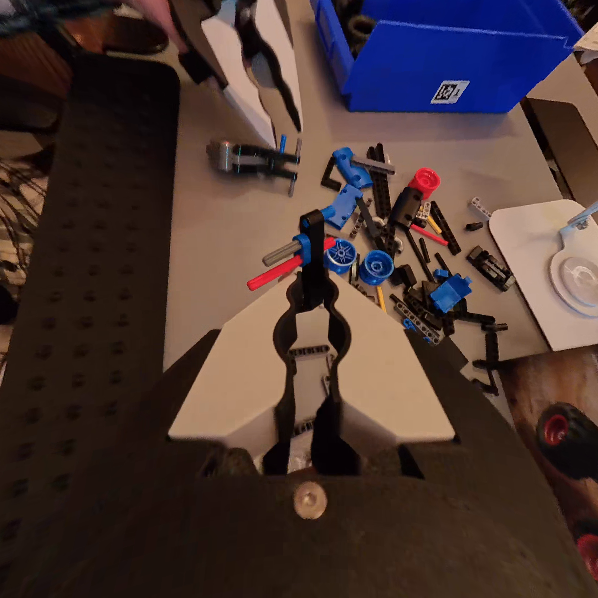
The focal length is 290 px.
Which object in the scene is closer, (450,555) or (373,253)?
(450,555)

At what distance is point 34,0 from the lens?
25.6 cm

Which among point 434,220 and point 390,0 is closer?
point 434,220

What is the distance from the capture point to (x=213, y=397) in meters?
0.073

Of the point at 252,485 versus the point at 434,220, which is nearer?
the point at 252,485

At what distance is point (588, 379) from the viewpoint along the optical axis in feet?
0.656

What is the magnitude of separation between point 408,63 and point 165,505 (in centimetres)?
43.1

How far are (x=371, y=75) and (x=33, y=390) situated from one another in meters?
0.434

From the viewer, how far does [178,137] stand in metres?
0.322

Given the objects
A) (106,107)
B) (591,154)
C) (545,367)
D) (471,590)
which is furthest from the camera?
(591,154)

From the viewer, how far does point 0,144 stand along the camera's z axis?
41.1 centimetres

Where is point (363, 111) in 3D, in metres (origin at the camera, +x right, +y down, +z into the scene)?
(0.087, -0.250, 0.379)

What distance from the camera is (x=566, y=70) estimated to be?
491 millimetres

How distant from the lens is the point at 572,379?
0.694 ft

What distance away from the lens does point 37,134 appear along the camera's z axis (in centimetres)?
40.3

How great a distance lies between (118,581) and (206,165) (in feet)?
1.106

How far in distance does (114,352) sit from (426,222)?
12.83 inches

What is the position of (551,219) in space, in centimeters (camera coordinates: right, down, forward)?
(32.6, -10.3, 35.5)

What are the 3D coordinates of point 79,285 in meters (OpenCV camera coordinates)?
(-0.171, -0.010, 0.234)

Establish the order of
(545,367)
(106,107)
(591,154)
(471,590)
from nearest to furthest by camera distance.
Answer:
(471,590) → (545,367) → (106,107) → (591,154)

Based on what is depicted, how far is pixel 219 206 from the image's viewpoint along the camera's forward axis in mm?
300

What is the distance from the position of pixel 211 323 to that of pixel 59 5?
307 millimetres

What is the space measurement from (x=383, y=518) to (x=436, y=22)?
0.670 m
